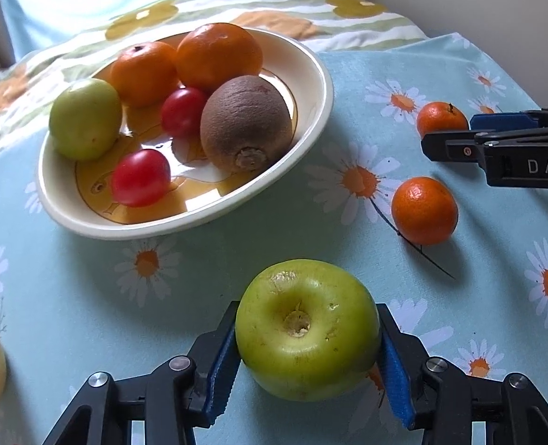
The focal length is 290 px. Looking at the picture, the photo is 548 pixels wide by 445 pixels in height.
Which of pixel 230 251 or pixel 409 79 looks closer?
pixel 230 251

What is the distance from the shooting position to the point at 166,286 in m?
0.14

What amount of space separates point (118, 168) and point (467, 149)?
0.607ft

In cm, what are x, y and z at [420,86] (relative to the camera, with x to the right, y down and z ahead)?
(12.9, -12.7, 21.7)

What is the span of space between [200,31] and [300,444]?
237mm

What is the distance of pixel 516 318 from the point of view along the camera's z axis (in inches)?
4.60

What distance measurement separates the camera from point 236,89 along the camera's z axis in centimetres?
14.1

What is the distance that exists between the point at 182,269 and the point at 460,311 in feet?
0.48

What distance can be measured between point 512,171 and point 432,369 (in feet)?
0.30

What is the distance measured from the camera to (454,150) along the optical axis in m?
0.13

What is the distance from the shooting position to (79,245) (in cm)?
14.9

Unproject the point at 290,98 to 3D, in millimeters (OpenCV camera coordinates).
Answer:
(10, -86, 187)

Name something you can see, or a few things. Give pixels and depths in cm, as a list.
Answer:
- cream bowl [312,89]: 16.7 cm
- kiwi [246,123]: 13.3 cm
- green apple [308,329]: 8.2 cm

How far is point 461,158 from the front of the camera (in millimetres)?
132

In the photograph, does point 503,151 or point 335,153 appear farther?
point 335,153

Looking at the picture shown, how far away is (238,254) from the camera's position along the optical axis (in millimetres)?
144

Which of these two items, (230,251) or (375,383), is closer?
(375,383)

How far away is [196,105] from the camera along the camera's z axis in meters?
0.16
